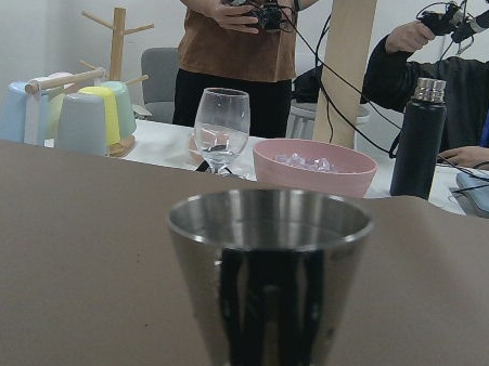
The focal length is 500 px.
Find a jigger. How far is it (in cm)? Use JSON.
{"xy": [268, 257], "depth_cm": 10.6}
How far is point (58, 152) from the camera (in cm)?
64.2
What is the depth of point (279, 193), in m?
0.136
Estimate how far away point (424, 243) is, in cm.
48.6
